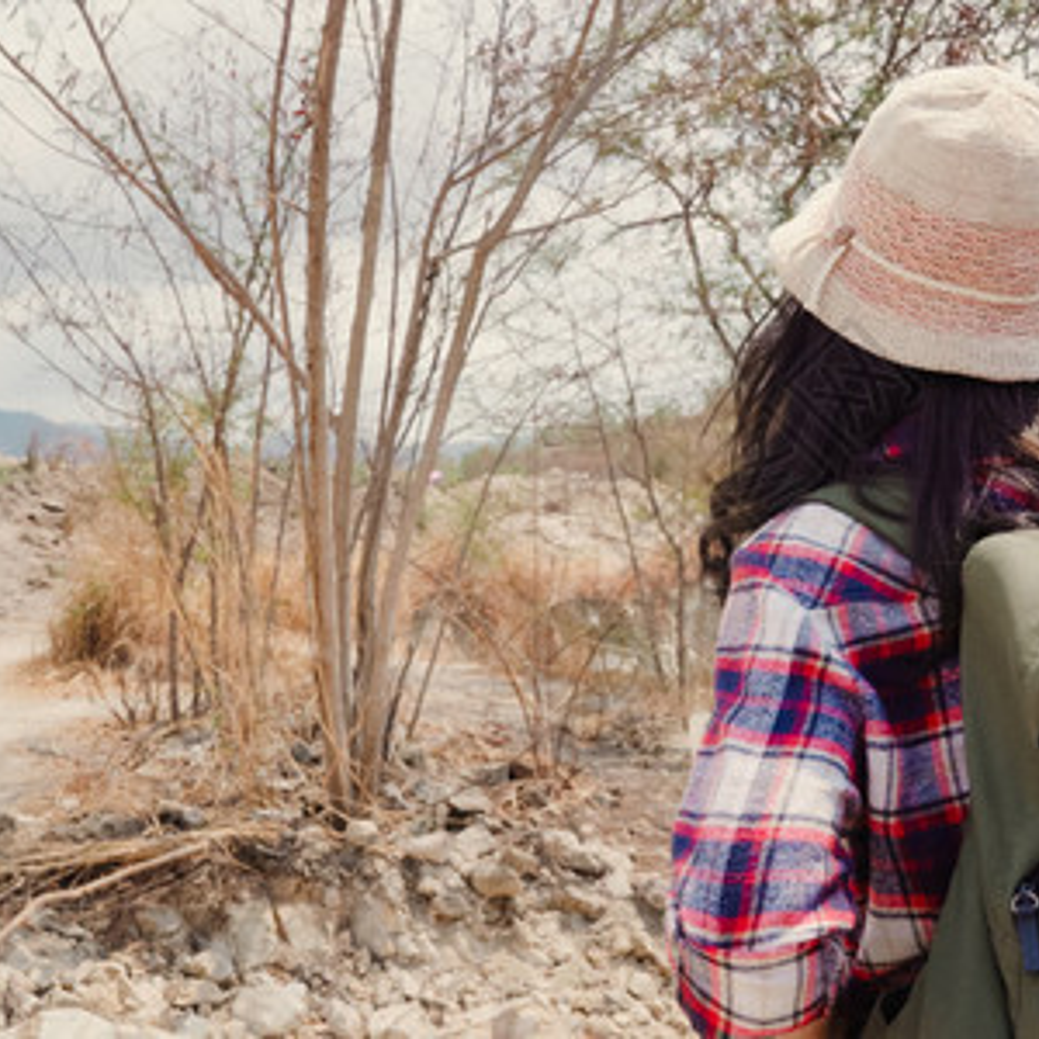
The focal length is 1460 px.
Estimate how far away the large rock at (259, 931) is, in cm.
326.7
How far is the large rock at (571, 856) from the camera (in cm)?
392.2
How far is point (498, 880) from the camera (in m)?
3.63
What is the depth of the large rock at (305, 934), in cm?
334.2
